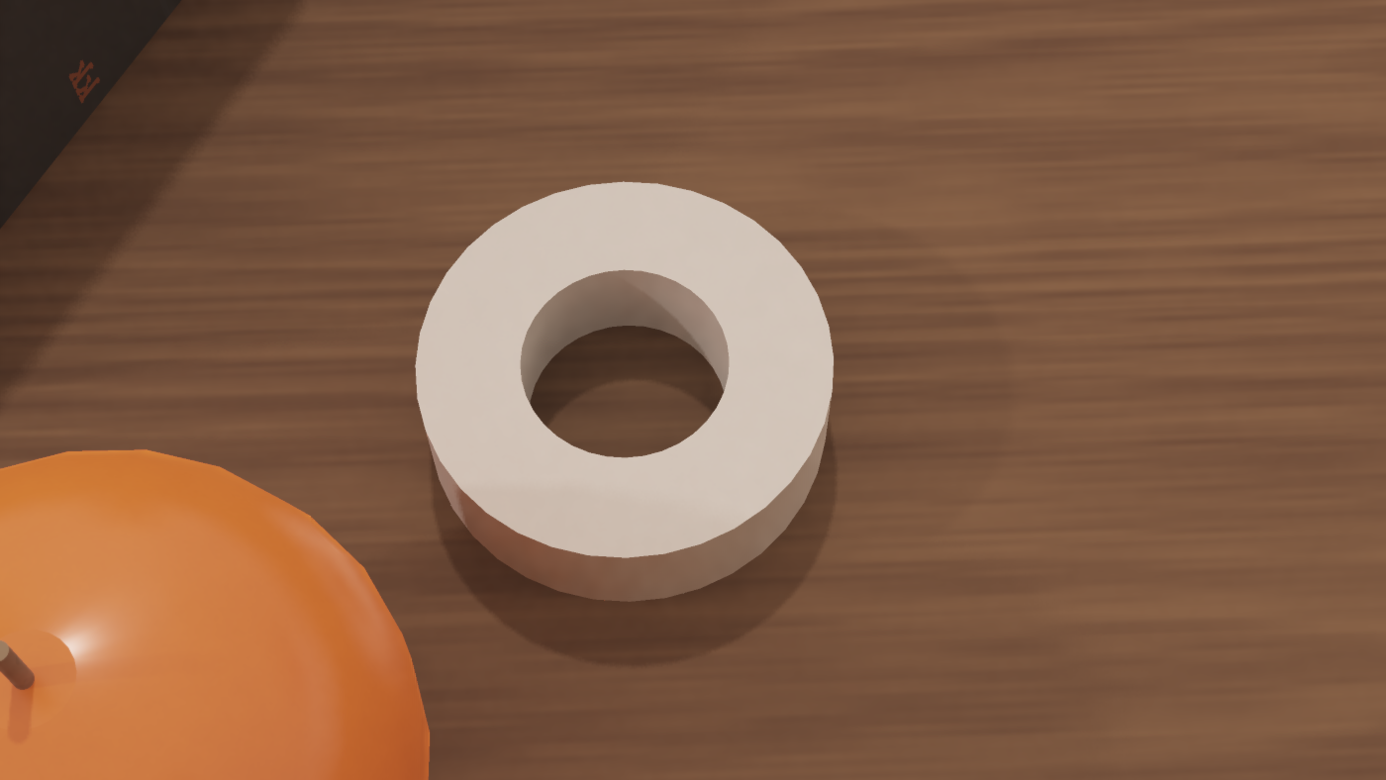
What's the camera depth reading for the spot at [416, 532]? Tell me briefly.
13.1 inches from the camera.
Camera distance of the spot at [772, 354]? Tell me briefly.
It's 12.8 inches away.
Tell me how far it is between the spot at [138, 526] and the spot at [192, 486]. Tell me briefly.
roughly 0.5 inches
which is deeper the spot at [138, 526] or the spot at [253, 472]
Tell me briefly.
It's the spot at [253, 472].
Depth reading at the spot at [192, 486]? Tell me briefly.
Estimated at 10.5 inches.
